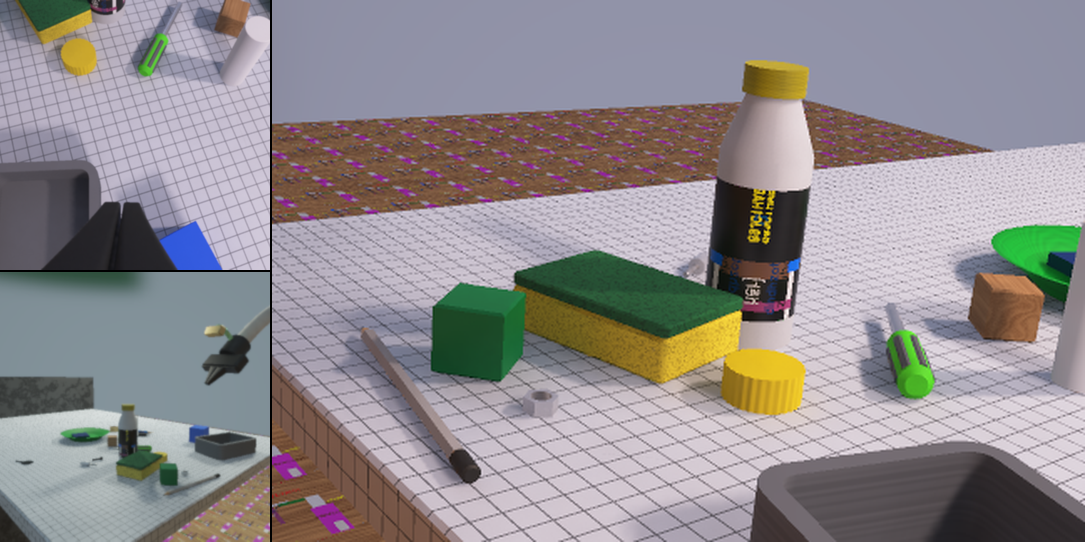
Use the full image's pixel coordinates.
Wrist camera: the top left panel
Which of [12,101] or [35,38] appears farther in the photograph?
[35,38]

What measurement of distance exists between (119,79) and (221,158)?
134 mm

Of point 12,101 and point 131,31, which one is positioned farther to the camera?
point 131,31

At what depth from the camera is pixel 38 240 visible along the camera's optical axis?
29.0cm

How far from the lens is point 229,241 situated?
11.74 inches

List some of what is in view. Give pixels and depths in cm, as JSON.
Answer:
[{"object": "cube", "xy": [190, 249], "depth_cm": 25.1}, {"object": "screwdriver", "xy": [157, 46], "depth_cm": 34.7}, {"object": "tray", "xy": [30, 212], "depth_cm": 29.8}, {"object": "cylinder", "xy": [247, 50], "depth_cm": 29.6}, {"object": "block", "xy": [232, 16], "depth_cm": 35.2}, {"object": "cap", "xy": [79, 57], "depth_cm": 34.0}]

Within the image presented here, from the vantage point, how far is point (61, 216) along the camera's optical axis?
297 mm

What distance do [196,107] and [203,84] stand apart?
2.9 cm

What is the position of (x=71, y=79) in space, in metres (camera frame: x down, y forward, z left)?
(-0.058, 0.349, 0.066)

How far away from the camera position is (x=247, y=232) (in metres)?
0.302

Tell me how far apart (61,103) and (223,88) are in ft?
0.563

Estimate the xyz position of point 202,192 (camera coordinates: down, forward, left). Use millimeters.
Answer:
(54, 313, -64)

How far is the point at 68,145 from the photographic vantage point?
32.4cm

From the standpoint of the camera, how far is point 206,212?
1.005 ft

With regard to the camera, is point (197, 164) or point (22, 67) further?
point (22, 67)

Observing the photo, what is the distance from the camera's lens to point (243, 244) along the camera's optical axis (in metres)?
0.298

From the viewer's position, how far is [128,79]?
35.2 centimetres

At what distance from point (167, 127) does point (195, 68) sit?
3.03 inches
